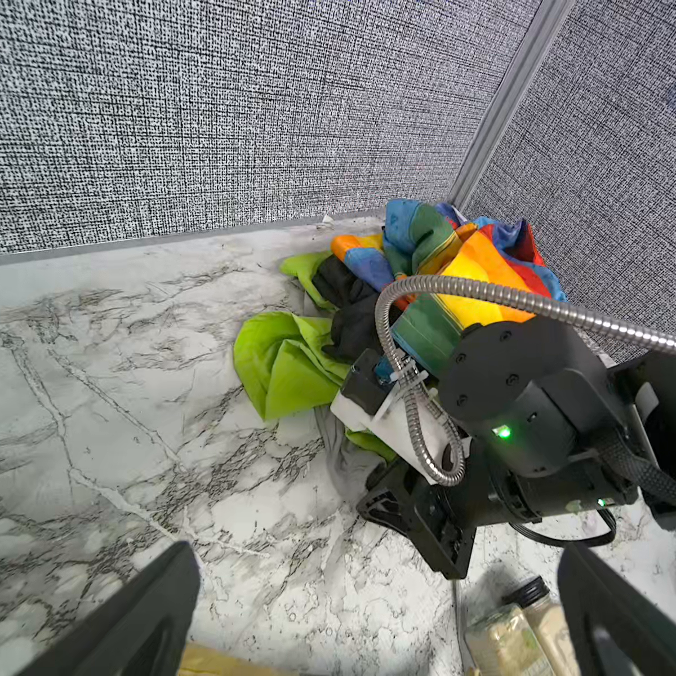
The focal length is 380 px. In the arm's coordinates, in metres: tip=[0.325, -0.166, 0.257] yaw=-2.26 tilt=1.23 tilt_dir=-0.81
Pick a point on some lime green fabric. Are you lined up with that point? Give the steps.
Lime green fabric: pixel (292, 378)
Spot straight below the gripper: (258, 666)
Error right in the picture ≈ -0.013 m (as if seen from straight overhead; perspective puts the point's pixel right of the landing spot)
Error up in the picture ≈ 0.201 m
Picture right, in the arm's axes = (cos(yaw), sin(yaw)) = (cos(-2.26), sin(-2.26)) = (-0.636, -0.772)
Picture up, in the arm's axes = (-sin(yaw), cos(yaw)) = (0.772, -0.636)
Move = error right × picture right + error up × picture up = -0.013 × (-0.636, -0.772) + 0.201 × (0.772, -0.636) = (0.163, -0.118) m
Goal = tip + move = (0.325, -0.166) + (0.163, -0.118) = (0.488, -0.284) m
Distance to move = √(0.163² + (-0.118)²) = 0.201 m
Lined up (within 0.02 m)? 0.201 ≥ 0.02, so no
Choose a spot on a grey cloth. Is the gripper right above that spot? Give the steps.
Grey cloth: pixel (352, 463)
Spot straight below the gripper: (258, 666)
Error right in the picture ≈ 0.064 m
Error up in the picture ≈ 0.152 m
Picture right, in the arm's axes = (cos(yaw), sin(yaw)) = (cos(-2.26), sin(-2.26)) = (-0.636, -0.772)
Picture up, in the arm's axes = (-sin(yaw), cos(yaw)) = (0.772, -0.636)
Move = error right × picture right + error up × picture up = 0.064 × (-0.636, -0.772) + 0.152 × (0.772, -0.636) = (0.077, -0.146) m
Goal = tip + move = (0.325, -0.166) + (0.077, -0.146) = (0.402, -0.312) m
Distance to move = √(0.077² + (-0.146)²) = 0.165 m
Lined up (within 0.02 m)? 0.165 ≥ 0.02, so no
